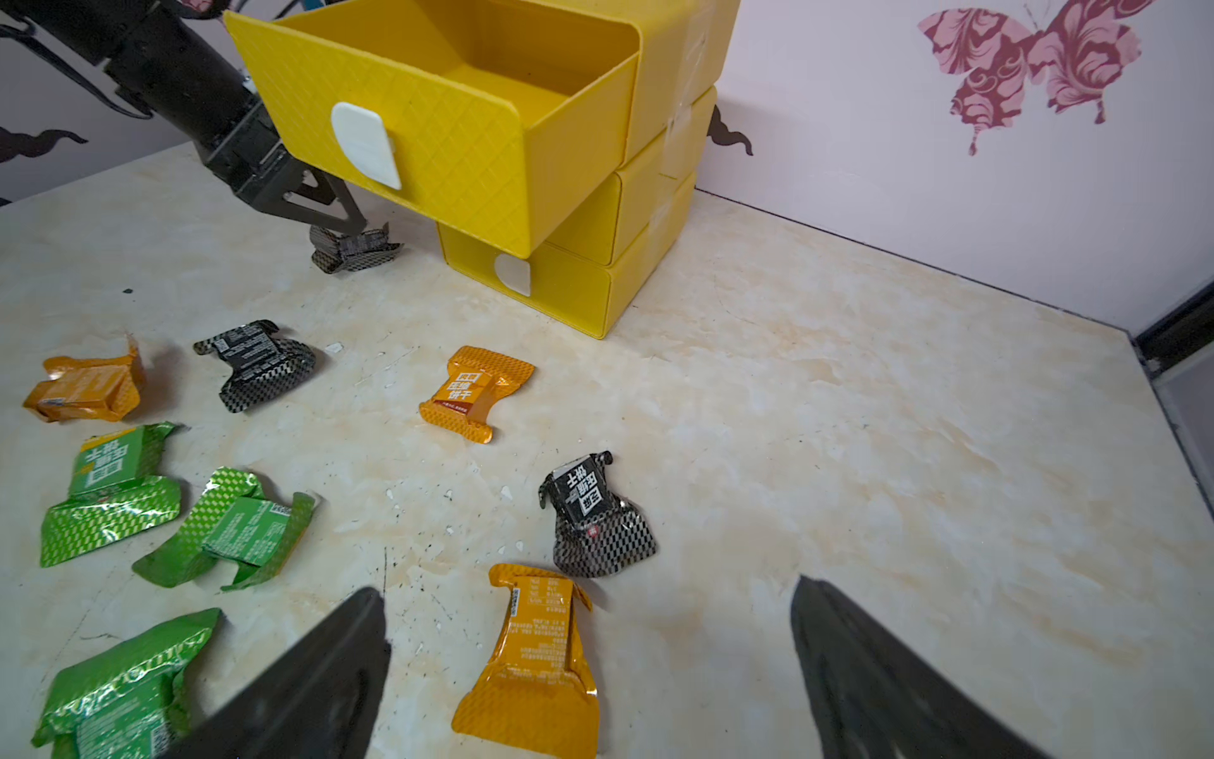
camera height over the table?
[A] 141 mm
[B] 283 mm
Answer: [B]
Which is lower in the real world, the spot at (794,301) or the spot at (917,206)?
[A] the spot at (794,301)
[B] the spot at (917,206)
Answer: [A]
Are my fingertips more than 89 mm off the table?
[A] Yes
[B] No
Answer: [A]
